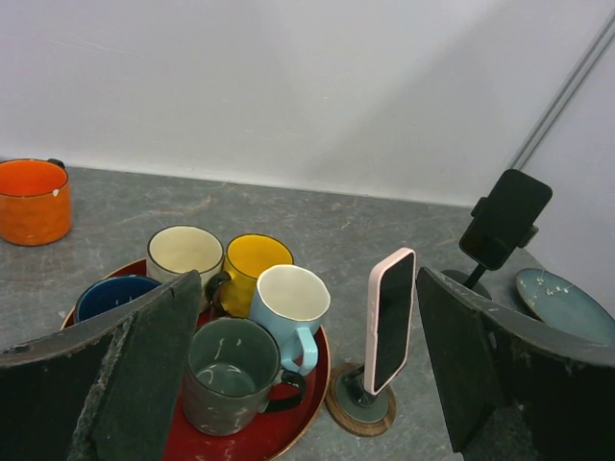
The gripper backs away from the white cup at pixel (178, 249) by moving to the right.
Relative to the gripper, the red tray at pixel (272, 432) is on the left.
Which way the phone stand at pixel (366, 415) moves to reach the white cup, left or right in the image: left.
Toward the red tray at pixel (272, 432), the white cup must move in the image in this vertical direction: down.
The vertical direction in the picture that takes the white cup to the phone stand at pixel (366, 415) is down.
